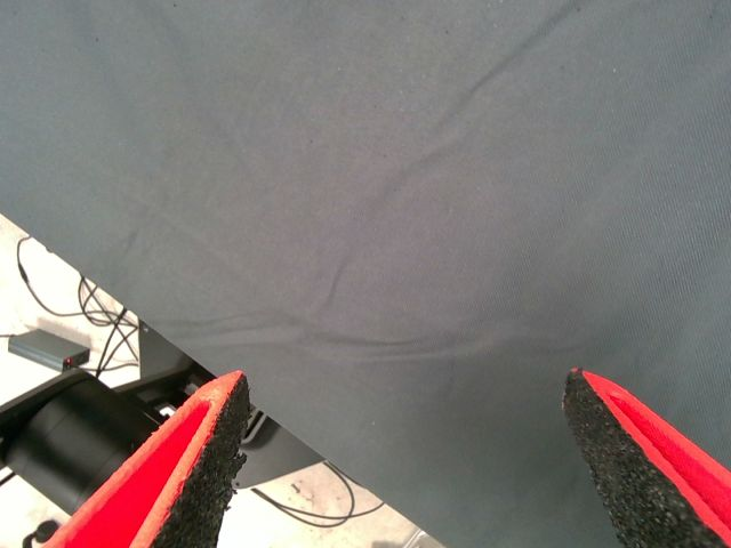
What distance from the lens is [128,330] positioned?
128.6cm

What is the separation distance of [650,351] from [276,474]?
0.888 m

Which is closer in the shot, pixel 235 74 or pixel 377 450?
pixel 235 74

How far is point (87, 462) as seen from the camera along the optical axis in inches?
17.92

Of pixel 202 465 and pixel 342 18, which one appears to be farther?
pixel 342 18

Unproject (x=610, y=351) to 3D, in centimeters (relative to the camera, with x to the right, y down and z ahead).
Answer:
(11.5, 3.3, 20.8)

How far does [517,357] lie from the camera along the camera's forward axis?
0.219 meters

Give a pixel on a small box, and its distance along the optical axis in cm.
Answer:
(45, 347), 135.6 cm

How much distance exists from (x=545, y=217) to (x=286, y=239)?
0.130m

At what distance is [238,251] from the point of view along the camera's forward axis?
0.792 feet

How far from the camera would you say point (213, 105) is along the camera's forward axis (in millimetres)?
228

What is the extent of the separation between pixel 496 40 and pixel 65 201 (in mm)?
252

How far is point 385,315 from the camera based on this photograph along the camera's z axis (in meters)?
0.230

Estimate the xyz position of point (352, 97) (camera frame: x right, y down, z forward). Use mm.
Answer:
(-8, -89, 213)

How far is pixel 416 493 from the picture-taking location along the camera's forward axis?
0.245 meters

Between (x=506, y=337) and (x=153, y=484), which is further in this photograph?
(x=506, y=337)

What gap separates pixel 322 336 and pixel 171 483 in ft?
0.575

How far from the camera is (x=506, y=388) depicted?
0.223 m
